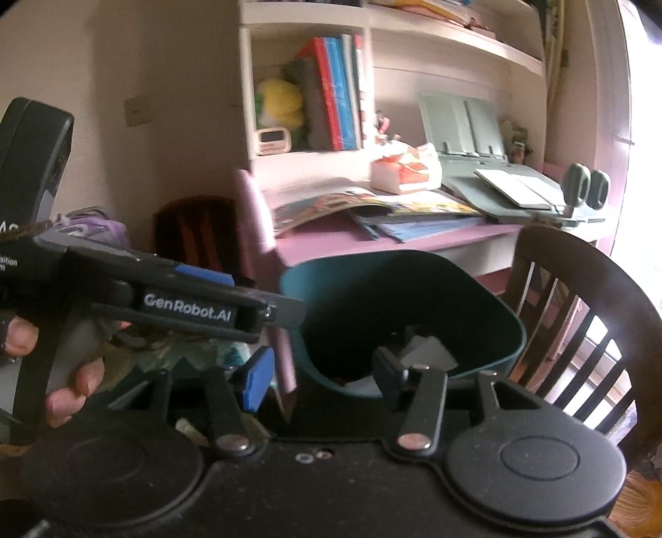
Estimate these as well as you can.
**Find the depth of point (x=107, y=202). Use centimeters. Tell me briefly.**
Point (x=107, y=202) has a depth from the camera of 72.0 centimeters.

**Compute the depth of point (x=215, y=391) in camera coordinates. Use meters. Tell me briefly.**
In this image, the depth of point (x=215, y=391) is roughly 0.076 meters.

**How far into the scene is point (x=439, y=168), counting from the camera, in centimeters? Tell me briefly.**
Measured from the camera, point (x=439, y=168) is 60.4 centimeters away.

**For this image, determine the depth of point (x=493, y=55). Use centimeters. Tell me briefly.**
Measured from the camera, point (x=493, y=55) is 78.2 centimeters away.

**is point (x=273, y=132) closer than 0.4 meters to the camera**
no

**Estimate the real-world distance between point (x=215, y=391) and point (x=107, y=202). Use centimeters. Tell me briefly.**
Between point (x=215, y=391) and point (x=107, y=202), the distance is 93.5 centimeters.

